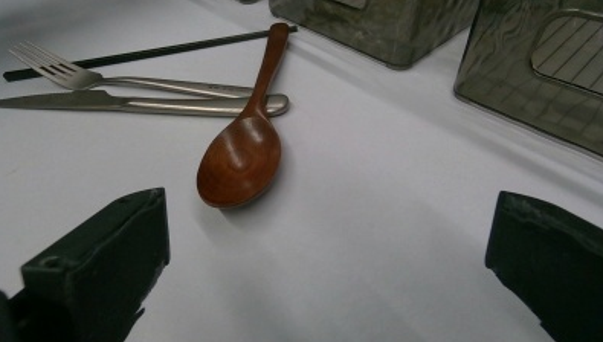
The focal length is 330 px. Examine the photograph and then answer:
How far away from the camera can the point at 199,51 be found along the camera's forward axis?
0.269 m

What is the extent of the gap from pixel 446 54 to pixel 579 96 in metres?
0.094

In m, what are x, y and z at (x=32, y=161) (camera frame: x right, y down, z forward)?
(-0.165, -0.006, 0.198)

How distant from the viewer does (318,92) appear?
0.720 feet

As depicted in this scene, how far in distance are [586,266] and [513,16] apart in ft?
0.465

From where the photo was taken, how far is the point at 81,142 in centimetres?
20.6

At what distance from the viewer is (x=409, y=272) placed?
0.135 metres

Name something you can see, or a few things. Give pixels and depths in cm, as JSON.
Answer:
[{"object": "metal knife", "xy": [122, 104], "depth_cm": 22.2}, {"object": "metal fork", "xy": [130, 81], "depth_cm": 24.2}, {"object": "brown wooden spoon", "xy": [245, 144], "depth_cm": 17.5}]

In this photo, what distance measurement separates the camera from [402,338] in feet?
0.392

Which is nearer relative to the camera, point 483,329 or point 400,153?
point 483,329

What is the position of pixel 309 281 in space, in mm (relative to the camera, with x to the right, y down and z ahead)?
(3, 46, 136)

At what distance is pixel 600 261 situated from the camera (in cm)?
6.2

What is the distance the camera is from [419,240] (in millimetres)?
144

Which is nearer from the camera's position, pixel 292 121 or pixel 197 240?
pixel 197 240

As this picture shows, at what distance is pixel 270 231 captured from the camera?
15.3cm

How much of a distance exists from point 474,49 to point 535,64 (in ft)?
0.100
